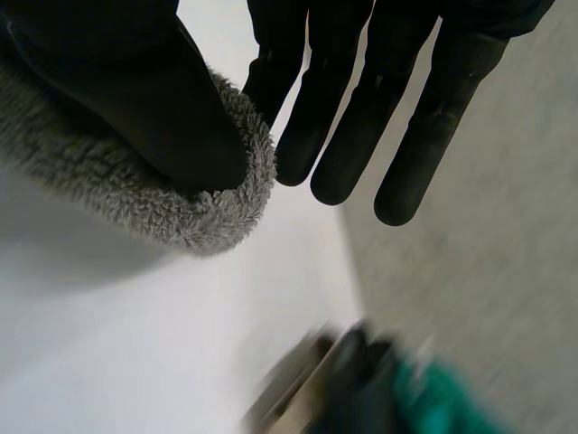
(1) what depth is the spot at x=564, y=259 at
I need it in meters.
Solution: approximately 0.549 meters
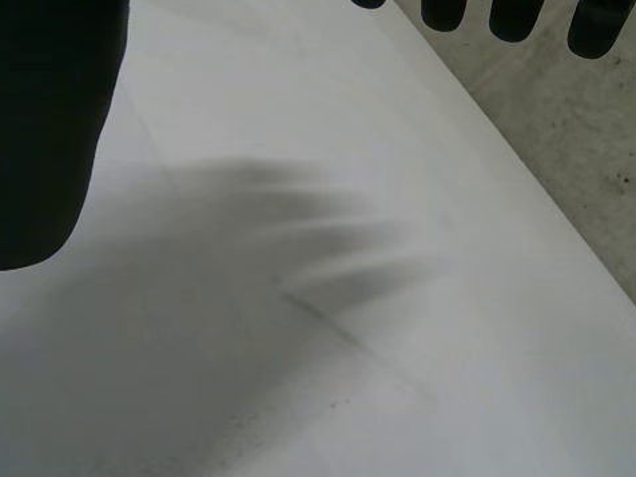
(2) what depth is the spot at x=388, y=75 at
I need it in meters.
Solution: approximately 0.463 meters
